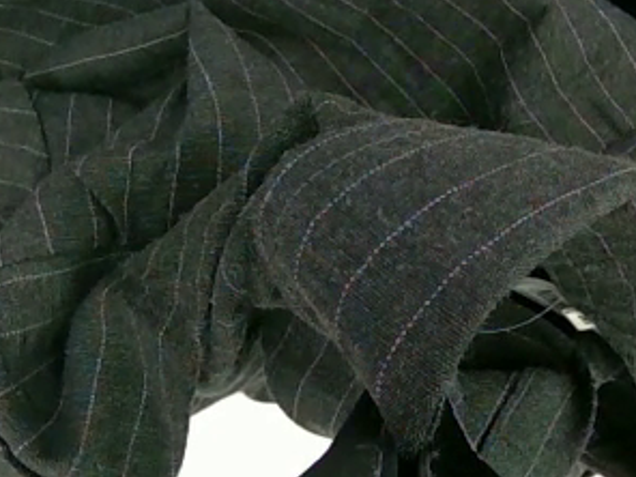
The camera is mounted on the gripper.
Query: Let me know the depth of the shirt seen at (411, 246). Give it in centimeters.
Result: 12.1
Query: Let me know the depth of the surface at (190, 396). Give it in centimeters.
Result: 24.9
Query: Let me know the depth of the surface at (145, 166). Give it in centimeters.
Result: 28.2
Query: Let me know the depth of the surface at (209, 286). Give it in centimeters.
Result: 23.6
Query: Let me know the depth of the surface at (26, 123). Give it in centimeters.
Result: 30.2
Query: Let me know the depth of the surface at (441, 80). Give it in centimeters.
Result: 28.2
